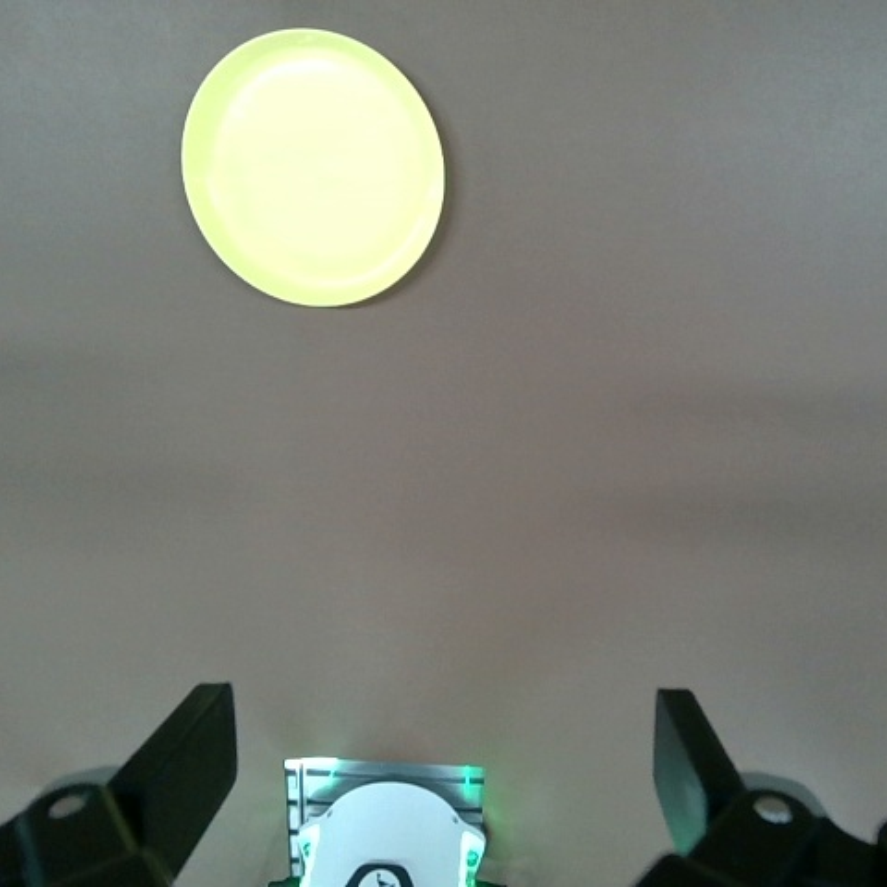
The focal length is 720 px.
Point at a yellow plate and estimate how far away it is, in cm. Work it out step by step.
Position in the image: (313, 148)
Opposite edges: (213, 68), (411, 266)
Size in the image = √((411 - 213)² + (266 - 68)²) = 280 px
True size ≈ 18.8 cm
Depth = focal length × true size / size in the image = 720 × 18.8 / 280 = 48.3 cm
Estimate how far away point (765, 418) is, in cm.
58.5
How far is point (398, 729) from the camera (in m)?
0.682
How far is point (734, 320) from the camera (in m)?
0.560
